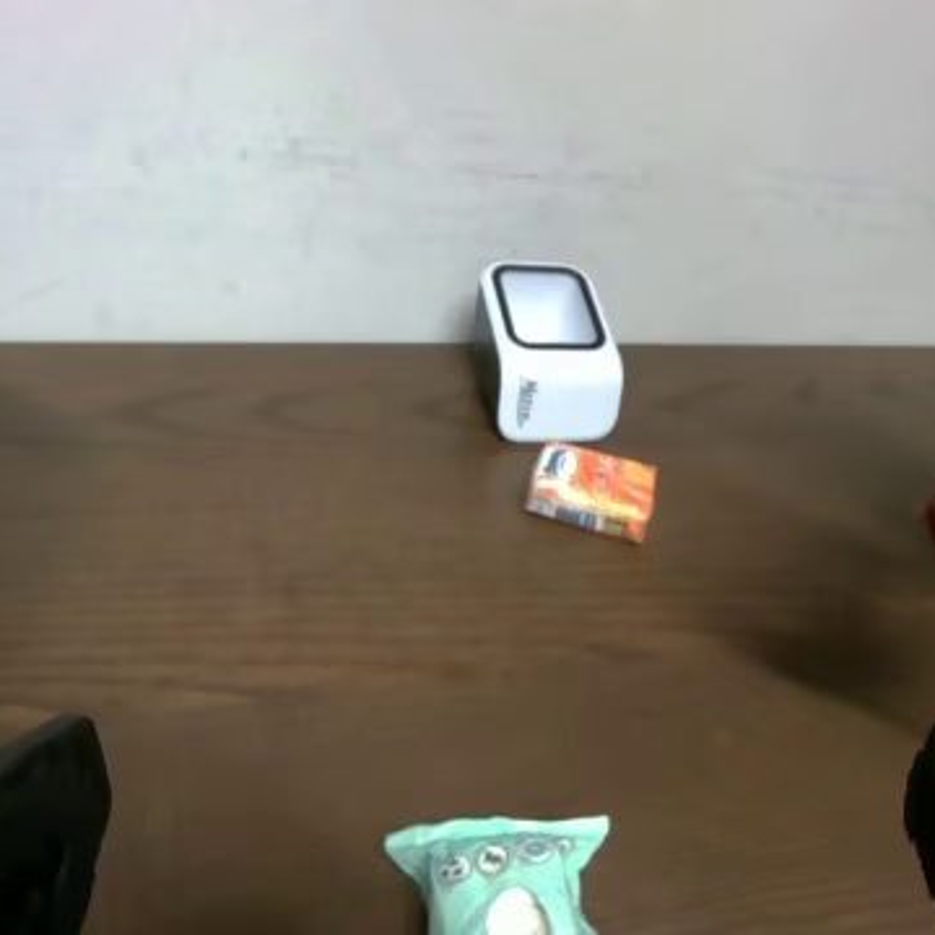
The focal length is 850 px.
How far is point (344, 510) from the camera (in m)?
0.500
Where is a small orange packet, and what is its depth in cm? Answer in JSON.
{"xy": [590, 489], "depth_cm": 51.7}
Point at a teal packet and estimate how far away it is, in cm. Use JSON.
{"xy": [492, 868], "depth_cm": 30.3}
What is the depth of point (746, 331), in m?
0.764
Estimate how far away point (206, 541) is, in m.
0.459
